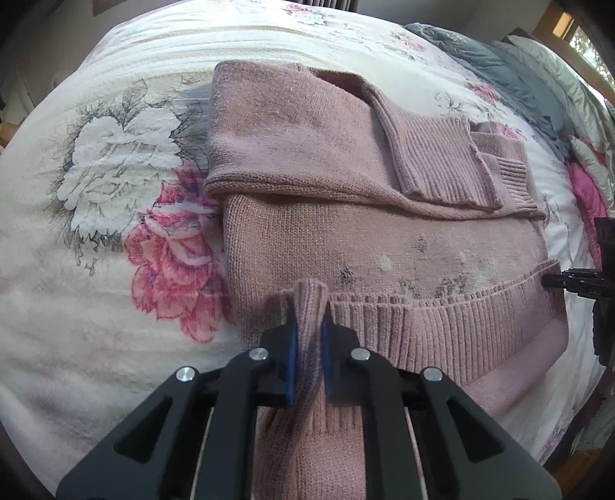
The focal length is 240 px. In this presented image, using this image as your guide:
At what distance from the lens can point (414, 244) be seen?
0.185m

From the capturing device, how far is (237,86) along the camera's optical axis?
164 millimetres

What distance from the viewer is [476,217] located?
225 mm

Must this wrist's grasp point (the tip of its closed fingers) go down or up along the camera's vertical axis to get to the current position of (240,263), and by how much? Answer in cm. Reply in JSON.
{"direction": "up", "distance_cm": 2.8}

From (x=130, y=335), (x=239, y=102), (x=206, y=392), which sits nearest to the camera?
(x=206, y=392)

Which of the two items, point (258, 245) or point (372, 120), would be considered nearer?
point (258, 245)

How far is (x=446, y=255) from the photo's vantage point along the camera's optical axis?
0.192m

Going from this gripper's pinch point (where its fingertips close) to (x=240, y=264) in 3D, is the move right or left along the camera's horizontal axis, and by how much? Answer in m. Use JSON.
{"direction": "left", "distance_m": 0.039}

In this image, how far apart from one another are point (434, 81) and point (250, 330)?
21.73 inches

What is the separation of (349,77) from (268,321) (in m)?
0.268

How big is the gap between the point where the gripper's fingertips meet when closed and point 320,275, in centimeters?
2.6

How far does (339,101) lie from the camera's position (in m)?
0.198

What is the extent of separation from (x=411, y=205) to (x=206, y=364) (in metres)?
0.197

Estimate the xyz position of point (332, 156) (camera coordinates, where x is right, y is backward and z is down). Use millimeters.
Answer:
(18, -170, -74)

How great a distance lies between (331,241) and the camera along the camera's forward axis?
15.7 cm

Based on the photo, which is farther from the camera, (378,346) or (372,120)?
(372,120)

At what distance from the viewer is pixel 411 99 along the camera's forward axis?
28.7 centimetres

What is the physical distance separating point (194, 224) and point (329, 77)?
22.1 centimetres

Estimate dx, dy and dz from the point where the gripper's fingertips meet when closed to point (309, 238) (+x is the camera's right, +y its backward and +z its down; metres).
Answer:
(0.001, -0.022, -0.044)

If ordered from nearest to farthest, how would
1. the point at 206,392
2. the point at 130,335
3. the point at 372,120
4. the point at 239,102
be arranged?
the point at 206,392 < the point at 130,335 < the point at 239,102 < the point at 372,120

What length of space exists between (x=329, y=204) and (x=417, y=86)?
355mm

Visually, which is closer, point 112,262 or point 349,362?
point 349,362

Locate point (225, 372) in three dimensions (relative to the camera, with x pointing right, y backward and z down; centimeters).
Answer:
(-2.8, -6.7, 4.0)

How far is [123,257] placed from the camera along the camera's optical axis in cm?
12.4

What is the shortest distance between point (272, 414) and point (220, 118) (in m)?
0.204

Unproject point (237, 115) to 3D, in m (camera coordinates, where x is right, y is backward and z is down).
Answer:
(-0.057, -0.161, -0.110)

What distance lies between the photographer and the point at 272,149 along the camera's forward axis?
157 mm
